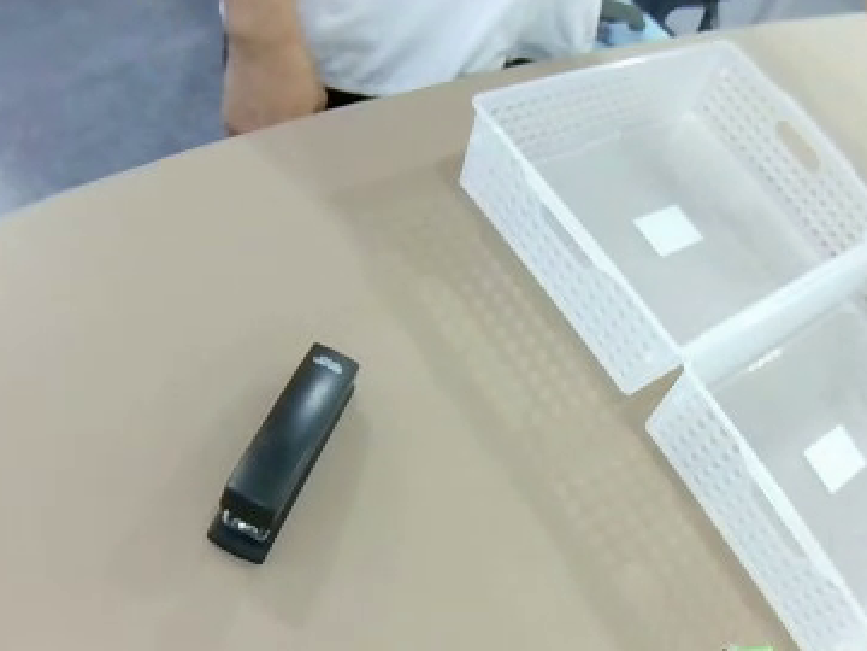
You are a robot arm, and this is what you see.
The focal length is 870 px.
(1) If this photo were printed across a two-page spread, which page would the black stapler be on, left or right?
(1) right
(2) left
Solution: 2
(2) Does the right side of the frame lie nearer to the black stapler than the left side does?
(1) no
(2) yes
Solution: 1
